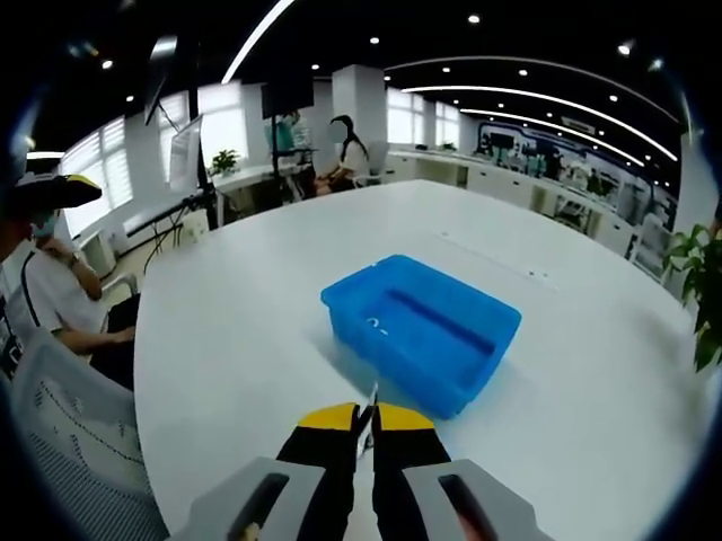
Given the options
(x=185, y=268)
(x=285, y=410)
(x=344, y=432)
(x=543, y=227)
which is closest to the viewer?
(x=344, y=432)

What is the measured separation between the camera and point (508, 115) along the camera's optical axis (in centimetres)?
411.7

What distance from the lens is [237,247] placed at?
0.452 m

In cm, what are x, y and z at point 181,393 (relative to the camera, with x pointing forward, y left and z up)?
(17.5, 18.8, -10.8)

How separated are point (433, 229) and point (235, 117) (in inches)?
173.65

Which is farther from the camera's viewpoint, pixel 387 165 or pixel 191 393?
pixel 387 165

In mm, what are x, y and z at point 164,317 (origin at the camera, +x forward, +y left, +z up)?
(269, 305, -43)

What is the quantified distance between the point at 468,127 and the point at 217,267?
7.252 meters

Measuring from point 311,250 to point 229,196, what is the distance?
2.675m

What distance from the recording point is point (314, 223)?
53.8cm

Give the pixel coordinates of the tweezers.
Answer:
(370, 404)

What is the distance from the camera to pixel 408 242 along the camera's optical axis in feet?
1.439

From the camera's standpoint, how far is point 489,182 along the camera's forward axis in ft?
6.944

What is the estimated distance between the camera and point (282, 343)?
9.52 inches

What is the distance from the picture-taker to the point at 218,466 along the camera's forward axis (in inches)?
4.93

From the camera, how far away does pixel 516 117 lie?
3996mm

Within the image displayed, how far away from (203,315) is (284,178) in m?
2.076

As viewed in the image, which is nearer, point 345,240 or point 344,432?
point 344,432

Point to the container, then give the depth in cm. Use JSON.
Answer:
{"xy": [424, 326], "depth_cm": 25.7}
